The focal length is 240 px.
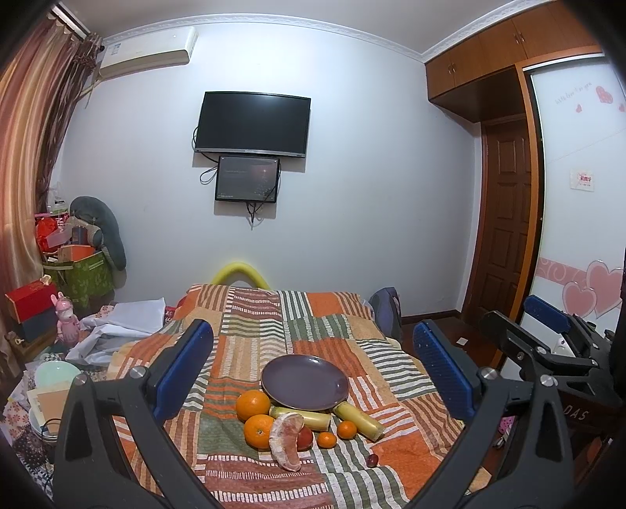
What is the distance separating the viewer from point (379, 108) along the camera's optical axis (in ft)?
5.191

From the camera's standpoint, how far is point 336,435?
346 millimetres

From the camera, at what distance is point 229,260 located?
1562 millimetres

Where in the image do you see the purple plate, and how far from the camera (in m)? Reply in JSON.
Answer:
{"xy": [305, 382], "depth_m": 0.492}

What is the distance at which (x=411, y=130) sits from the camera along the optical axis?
5.500 ft

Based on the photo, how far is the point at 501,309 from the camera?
1602mm

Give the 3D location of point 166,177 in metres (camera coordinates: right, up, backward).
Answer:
(-0.990, 0.504, -1.343)

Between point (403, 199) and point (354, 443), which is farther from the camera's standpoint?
point (403, 199)

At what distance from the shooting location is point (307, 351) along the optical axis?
0.626 metres

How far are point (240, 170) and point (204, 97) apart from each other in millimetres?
595

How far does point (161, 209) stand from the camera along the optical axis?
1.375 m

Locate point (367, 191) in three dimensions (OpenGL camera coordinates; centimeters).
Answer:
(38.9, 44.5, -169.3)

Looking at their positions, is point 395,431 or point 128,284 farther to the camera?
point 128,284

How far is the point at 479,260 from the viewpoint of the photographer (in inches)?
75.21

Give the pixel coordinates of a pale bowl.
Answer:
(56,376)

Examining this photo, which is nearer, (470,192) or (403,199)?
(403,199)

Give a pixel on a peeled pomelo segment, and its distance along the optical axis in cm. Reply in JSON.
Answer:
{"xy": [285, 438], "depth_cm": 28.6}

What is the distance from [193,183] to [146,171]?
1.265 feet

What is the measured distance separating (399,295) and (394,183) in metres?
0.930

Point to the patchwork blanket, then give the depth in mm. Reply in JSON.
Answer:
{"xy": [297, 333], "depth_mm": 711}

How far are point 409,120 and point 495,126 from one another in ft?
3.098
